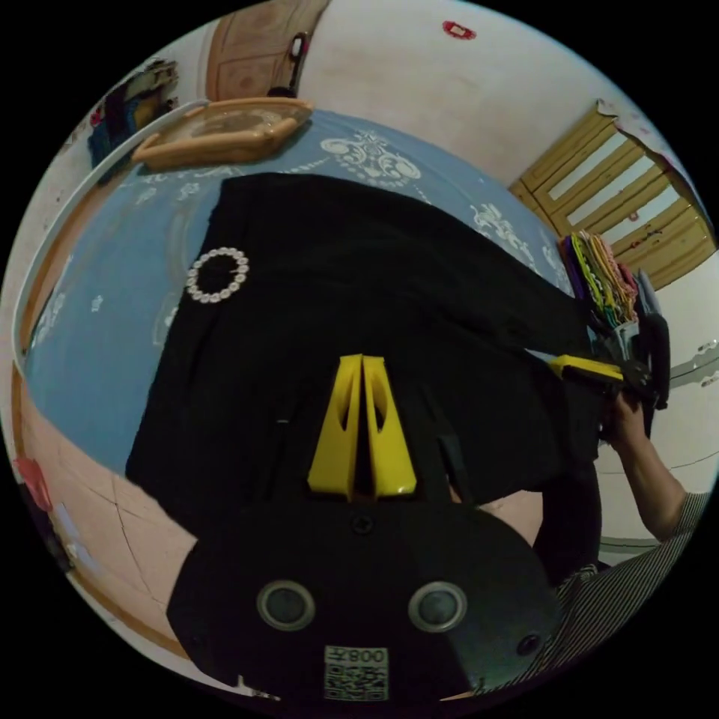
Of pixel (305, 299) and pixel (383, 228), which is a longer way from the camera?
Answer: Pixel (383, 228), it's more distant.
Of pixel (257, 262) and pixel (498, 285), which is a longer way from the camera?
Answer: Pixel (498, 285), it's more distant.
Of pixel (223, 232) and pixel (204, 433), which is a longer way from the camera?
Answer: Pixel (223, 232), it's more distant.
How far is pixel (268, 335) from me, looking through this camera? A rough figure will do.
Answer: Its depth is about 8 inches.
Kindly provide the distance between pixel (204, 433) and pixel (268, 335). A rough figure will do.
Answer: roughly 4 inches
